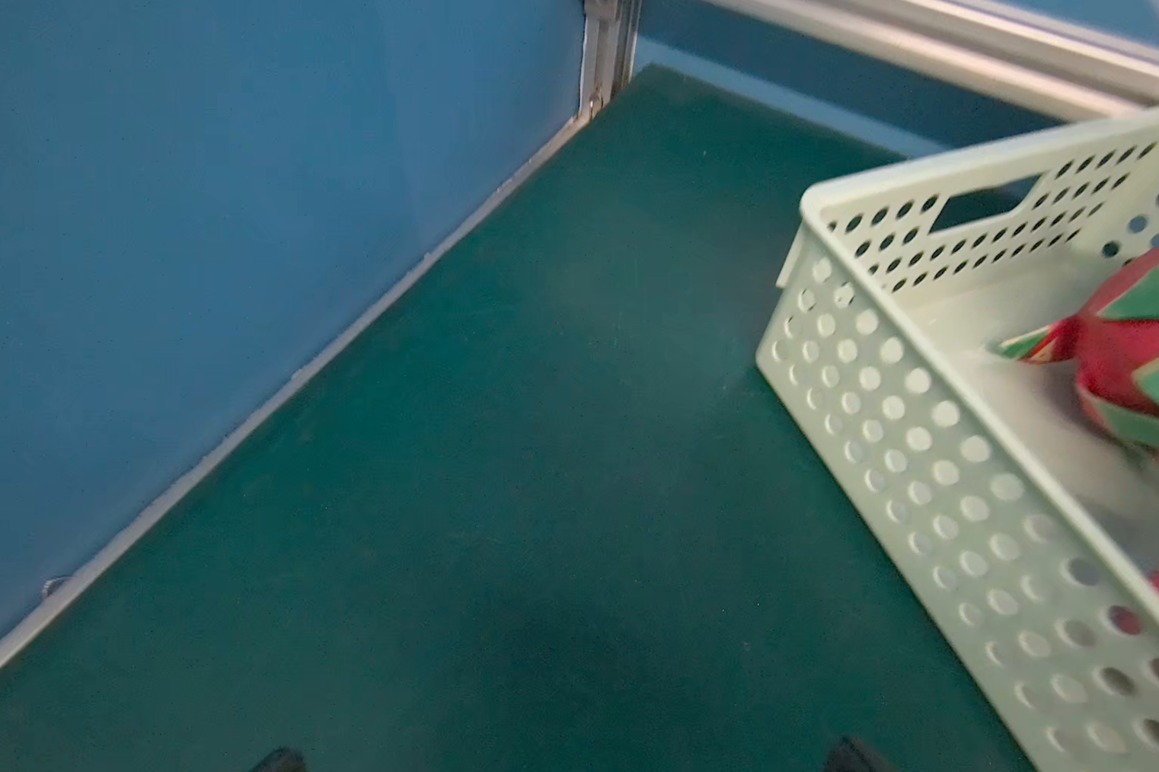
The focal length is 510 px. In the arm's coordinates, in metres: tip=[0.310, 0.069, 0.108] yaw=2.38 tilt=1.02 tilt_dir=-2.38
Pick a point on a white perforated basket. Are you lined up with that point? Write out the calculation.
White perforated basket: at (1024, 527)
Going straight down, the gripper lands at: (540, 770)
Error right in the image ≈ 0.149 m
Error up in the image ≈ 0.060 m
Image right, in the arm's axes = (cos(yaw), sin(yaw)) = (cos(2.38), sin(2.38)) = (-0.724, 0.690)
Image up, in the arm's axes = (-sin(yaw), cos(yaw)) = (-0.690, -0.724)
Move = error right × image right + error up × image up = 0.149 × (-0.724, 0.690) + 0.060 × (-0.690, -0.724) = (-0.149, 0.059) m
Target = tip + move = (0.310, 0.069) + (-0.149, 0.059) = (0.161, 0.128) m
Length of the move = √((-0.149)² + 0.059²) = 0.160 m
Lined up (within 0.02 m)? 0.160 ≥ 0.02, so no
